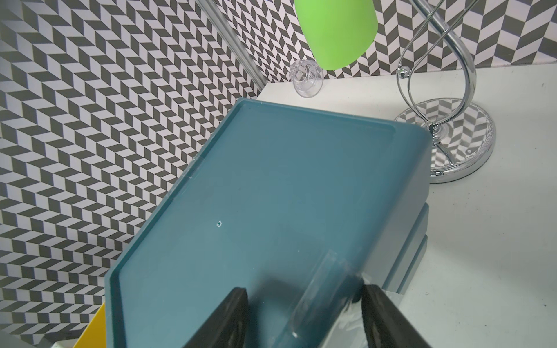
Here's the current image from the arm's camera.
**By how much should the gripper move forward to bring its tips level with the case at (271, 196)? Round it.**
About 5 centimeters.

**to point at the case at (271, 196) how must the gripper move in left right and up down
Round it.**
Left 1 centimeter, then up 2 centimeters.

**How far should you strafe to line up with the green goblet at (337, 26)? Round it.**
Right 5 centimeters.

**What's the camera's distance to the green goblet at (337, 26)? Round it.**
About 21 centimeters.

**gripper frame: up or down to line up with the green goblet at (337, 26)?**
The gripper should go up.

